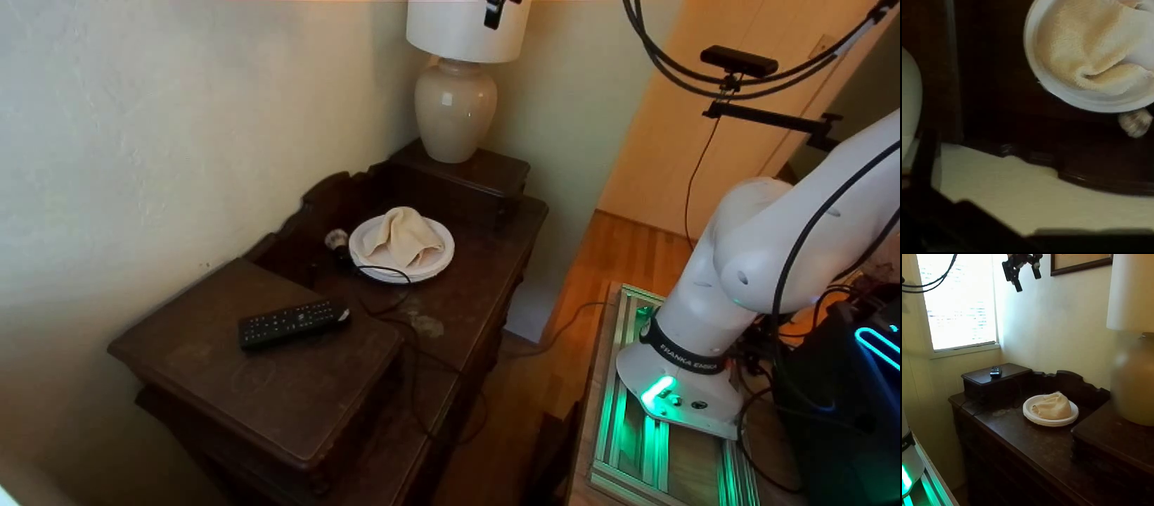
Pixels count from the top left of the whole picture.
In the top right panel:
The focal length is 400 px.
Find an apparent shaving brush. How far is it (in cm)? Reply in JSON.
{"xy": [1135, 122], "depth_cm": 68.7}
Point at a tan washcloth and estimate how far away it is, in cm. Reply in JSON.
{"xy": [1098, 39], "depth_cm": 62.0}
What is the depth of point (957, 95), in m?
0.676
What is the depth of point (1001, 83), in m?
0.771
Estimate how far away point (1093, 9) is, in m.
0.609
